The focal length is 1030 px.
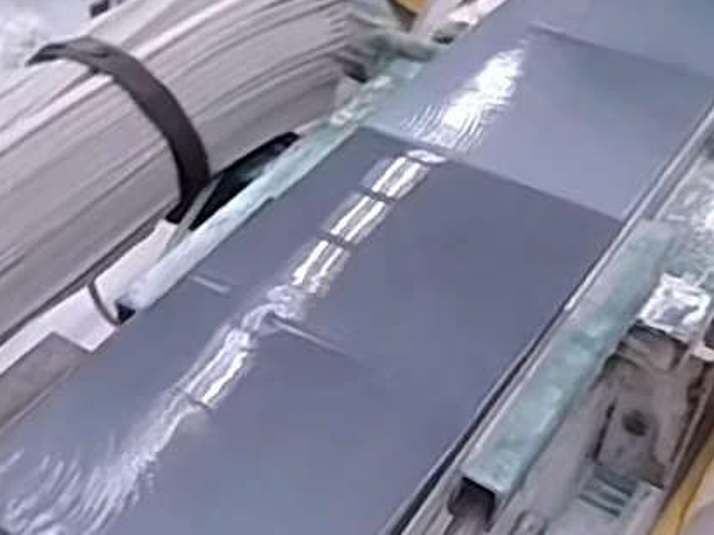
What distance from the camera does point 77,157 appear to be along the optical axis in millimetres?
1101

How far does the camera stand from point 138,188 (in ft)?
3.842

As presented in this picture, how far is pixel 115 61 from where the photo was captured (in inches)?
46.60

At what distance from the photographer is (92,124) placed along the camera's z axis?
1.116m

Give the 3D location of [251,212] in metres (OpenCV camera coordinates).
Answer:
(-0.108, -0.053, 1.027)

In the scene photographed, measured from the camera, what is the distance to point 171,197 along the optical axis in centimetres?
122.0

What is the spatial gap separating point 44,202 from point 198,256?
23.4 centimetres

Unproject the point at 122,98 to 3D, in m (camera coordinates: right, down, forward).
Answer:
(-0.265, -0.189, 1.150)

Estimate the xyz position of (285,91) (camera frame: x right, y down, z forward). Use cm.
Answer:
(-9.3, -21.7, 130.1)

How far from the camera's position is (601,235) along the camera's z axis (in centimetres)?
100.1

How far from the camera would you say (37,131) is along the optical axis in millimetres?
1101

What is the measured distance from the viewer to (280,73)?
1285mm

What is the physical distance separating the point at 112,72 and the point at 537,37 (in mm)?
516

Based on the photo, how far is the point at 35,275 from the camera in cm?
110.4

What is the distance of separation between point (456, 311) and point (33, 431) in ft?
1.244
